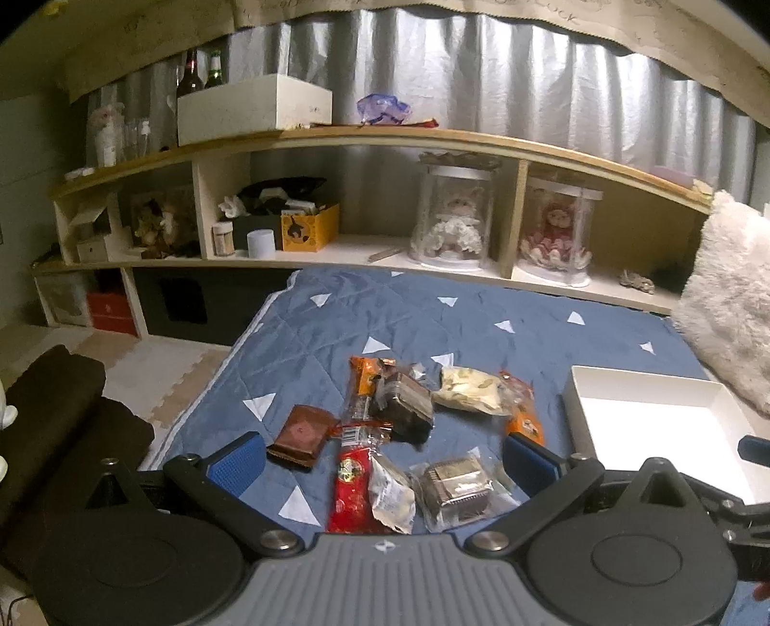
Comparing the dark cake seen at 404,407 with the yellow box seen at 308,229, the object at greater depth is the yellow box.
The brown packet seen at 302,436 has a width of 4.8 centimetres.
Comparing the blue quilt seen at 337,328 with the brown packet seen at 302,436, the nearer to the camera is the brown packet.
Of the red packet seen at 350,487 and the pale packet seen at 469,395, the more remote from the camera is the pale packet.
